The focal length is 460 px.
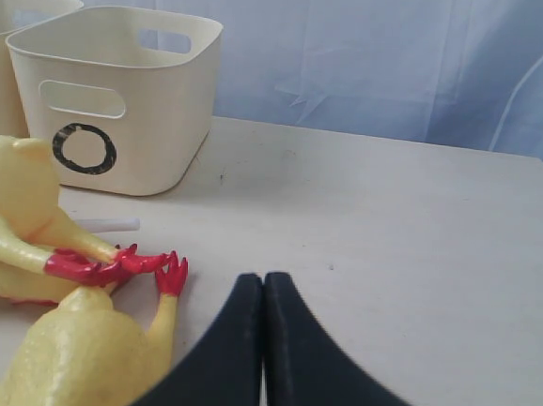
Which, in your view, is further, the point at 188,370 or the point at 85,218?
the point at 85,218

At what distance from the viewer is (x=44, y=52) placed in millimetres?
483

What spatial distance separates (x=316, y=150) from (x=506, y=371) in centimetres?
36.0

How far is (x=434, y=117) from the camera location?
2.604ft

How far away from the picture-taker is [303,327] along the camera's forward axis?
8.9 cm

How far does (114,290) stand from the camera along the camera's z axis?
375 millimetres

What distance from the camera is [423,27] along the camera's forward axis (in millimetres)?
709

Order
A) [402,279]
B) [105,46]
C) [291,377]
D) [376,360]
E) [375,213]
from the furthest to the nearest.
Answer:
[105,46] → [375,213] → [402,279] → [376,360] → [291,377]

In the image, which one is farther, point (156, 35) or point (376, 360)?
point (156, 35)

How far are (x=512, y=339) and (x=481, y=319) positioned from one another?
0.03 m

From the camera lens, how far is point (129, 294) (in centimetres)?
37.4

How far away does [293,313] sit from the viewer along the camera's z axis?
94mm

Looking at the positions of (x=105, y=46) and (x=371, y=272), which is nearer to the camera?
(x=371, y=272)

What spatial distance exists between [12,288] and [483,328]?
1.172 feet

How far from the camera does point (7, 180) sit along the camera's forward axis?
307 millimetres

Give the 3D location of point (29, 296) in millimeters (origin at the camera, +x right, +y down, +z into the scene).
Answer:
(-163, 63, 316)

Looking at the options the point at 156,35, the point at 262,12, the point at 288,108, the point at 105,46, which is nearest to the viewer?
the point at 105,46

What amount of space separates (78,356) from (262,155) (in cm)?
40.8

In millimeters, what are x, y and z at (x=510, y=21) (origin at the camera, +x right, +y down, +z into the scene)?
(355, -271, 689)

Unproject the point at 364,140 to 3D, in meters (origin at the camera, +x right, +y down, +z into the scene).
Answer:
(0.137, -0.093, 0.684)

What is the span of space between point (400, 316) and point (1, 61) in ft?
1.46

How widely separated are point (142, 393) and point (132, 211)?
0.25m

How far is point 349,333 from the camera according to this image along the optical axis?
0.37 metres
